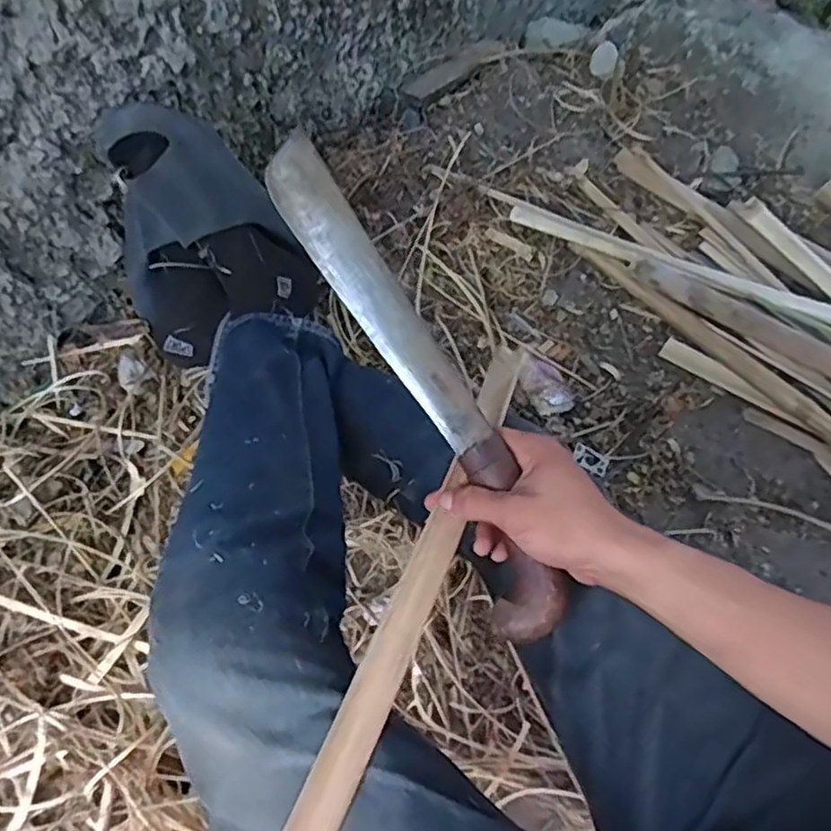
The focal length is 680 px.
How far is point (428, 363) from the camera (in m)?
0.483
